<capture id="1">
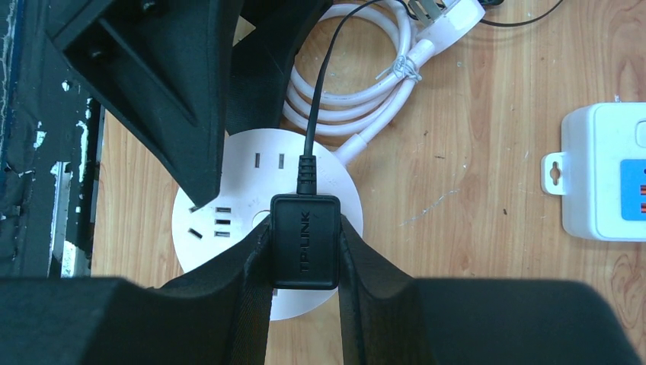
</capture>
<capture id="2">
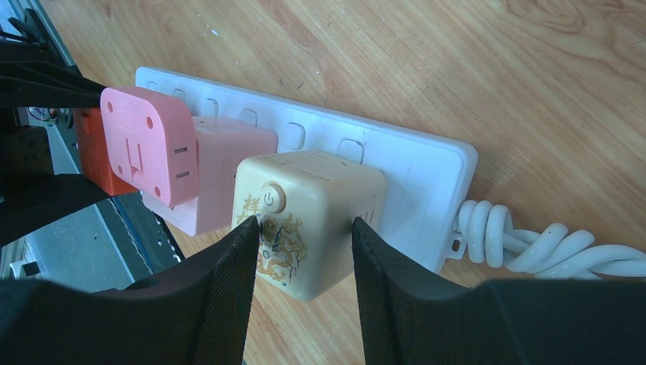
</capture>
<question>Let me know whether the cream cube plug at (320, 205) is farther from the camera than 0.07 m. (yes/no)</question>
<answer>yes</answer>
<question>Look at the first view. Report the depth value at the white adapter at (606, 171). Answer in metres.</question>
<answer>~0.182 m</answer>
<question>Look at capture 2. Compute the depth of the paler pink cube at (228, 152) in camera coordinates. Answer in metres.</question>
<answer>~0.183 m</answer>
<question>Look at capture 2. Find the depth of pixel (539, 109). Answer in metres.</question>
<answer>~0.155 m</answer>
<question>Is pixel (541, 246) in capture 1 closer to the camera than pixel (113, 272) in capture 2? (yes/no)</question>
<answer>yes</answer>
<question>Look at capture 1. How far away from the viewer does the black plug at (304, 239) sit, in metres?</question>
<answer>~0.119 m</answer>
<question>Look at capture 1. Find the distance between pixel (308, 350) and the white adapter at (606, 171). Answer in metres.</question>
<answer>~0.210 m</answer>
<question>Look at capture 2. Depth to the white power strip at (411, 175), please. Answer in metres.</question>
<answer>~0.165 m</answer>
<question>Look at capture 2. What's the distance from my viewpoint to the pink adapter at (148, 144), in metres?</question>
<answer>~0.157 m</answer>
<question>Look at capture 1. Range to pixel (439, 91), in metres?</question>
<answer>~0.221 m</answer>
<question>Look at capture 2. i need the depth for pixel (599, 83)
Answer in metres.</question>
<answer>~0.142 m</answer>
